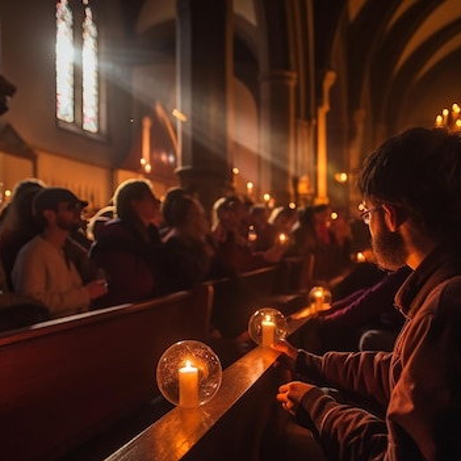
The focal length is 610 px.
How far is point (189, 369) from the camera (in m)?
2.008
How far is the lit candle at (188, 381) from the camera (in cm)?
192.6
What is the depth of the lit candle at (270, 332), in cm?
270.3
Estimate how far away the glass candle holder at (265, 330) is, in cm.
275.7
